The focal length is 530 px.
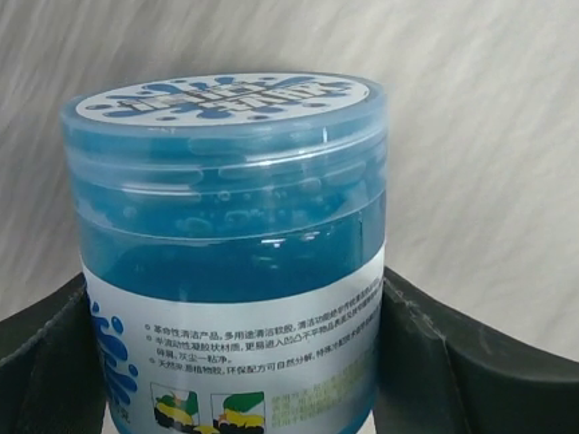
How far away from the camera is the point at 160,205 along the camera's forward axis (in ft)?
0.267

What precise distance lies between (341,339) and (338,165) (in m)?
0.033

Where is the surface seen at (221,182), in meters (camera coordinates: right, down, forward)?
(-0.010, -0.005, 0.080)

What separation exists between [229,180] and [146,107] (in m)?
0.028

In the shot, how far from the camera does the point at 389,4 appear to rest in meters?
0.143

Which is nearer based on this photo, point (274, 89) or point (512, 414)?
point (512, 414)

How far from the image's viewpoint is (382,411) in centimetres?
12.2

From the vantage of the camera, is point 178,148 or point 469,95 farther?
point 469,95

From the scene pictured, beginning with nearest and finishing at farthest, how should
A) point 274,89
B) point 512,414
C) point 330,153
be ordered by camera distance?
point 512,414 → point 330,153 → point 274,89

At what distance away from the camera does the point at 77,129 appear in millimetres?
86

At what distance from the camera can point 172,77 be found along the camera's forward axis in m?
0.145

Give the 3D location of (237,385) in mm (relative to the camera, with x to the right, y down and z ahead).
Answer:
(-9, 29, 92)

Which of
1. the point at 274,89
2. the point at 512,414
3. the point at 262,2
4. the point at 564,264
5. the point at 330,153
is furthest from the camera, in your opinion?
the point at 564,264

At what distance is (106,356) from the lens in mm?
104

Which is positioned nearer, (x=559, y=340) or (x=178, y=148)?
(x=178, y=148)

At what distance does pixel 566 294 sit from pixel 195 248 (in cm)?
14.2

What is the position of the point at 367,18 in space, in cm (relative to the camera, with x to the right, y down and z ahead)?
(2.1, -5.5, 14.4)

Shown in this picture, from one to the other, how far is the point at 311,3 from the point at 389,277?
76 millimetres

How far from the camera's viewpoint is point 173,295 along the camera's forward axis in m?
0.086

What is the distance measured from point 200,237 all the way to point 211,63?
0.078m

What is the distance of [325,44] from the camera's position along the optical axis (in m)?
0.145

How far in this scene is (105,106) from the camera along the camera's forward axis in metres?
0.099

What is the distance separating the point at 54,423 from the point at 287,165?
6.0cm
